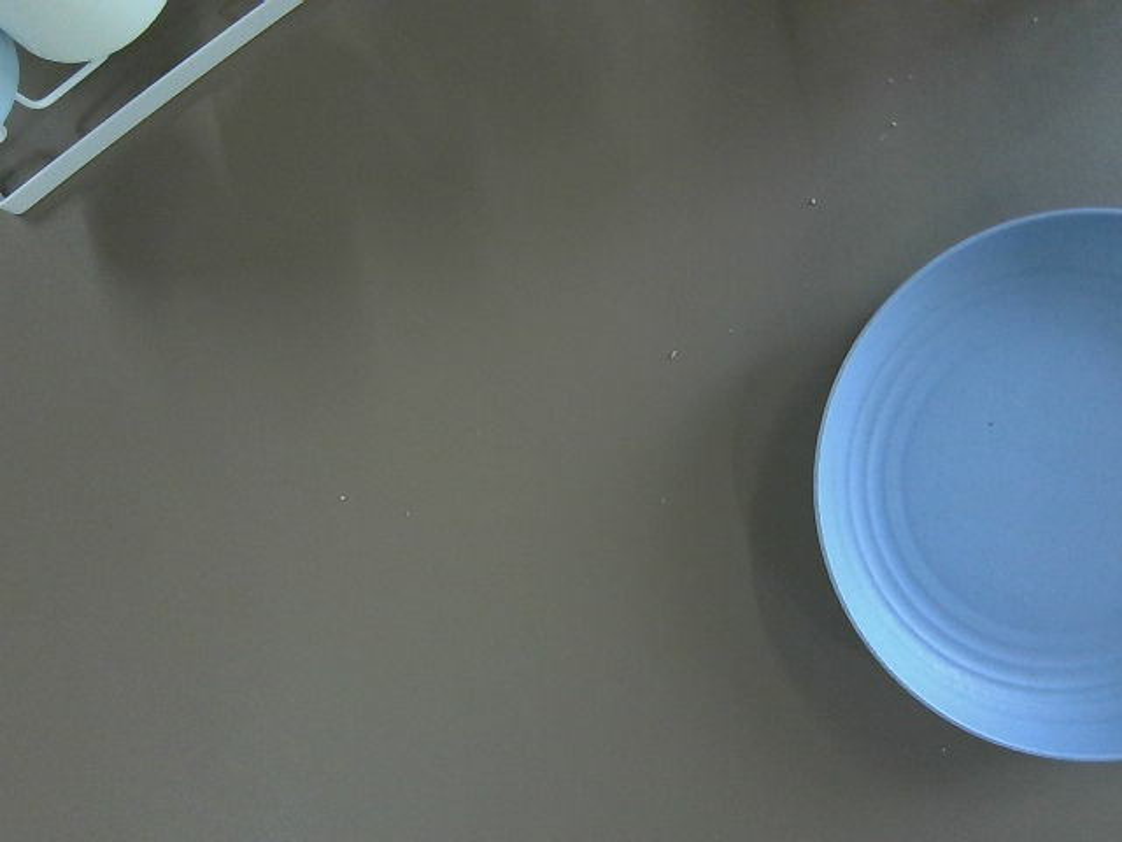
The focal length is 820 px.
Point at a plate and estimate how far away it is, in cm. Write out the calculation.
Position in the image: (991, 490)
Opposite edges: (967, 239), (967, 732)
Span in the image = 732 - 239 = 493 px
Real span ~ 20.5 cm
Distance from the camera = focal length * real span / span in the image = 820 * 20.5 / 493 = 34.1 cm
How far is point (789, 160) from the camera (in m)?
0.36
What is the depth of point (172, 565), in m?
0.37
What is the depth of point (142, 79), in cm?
36.6
